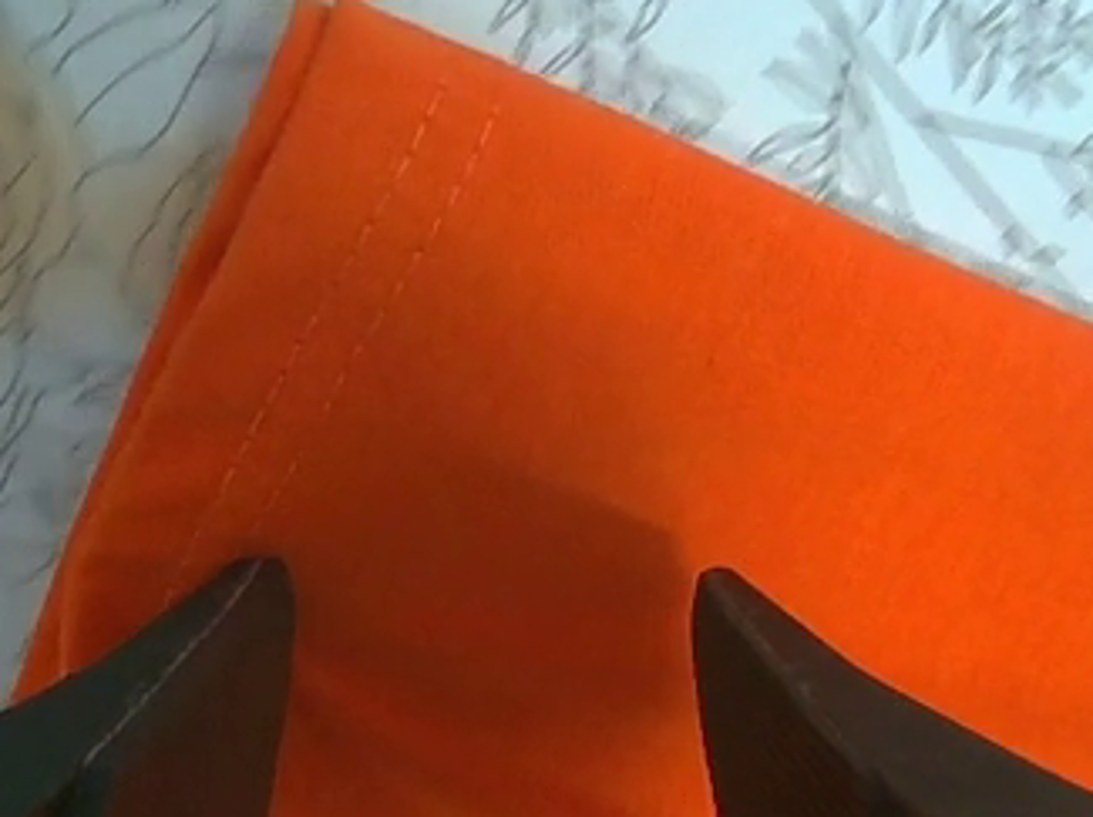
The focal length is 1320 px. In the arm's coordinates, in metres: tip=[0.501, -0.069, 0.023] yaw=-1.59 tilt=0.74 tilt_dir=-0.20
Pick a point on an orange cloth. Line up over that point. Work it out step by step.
Orange cloth: at (499, 358)
Going straight down, the gripper lands at: (479, 595)
Gap right in the picture: about 0.002 m
Gap up in the picture: about 0.027 m
Picture right, in the arm's axes = (cos(yaw), sin(yaw)) = (cos(-1.59), sin(-1.59)) = (-0.019, -1.000)
Picture up, in the arm's axes = (-sin(yaw), cos(yaw)) = (1.000, -0.019)
Move = gap right * picture right + gap up * picture up = 0.002 * (-0.019, -1.000) + 0.027 * (1.000, -0.019) = (0.027, -0.003) m
New position = tip + move = (0.501, -0.069) + (0.027, -0.003) = (0.528, -0.072) m
Length of the move = sqrt(0.027^2 + (-0.003)^2) = 0.027 m
Lined up to begin with (within 0.02 m)? 0.027 >= 0.02, so no
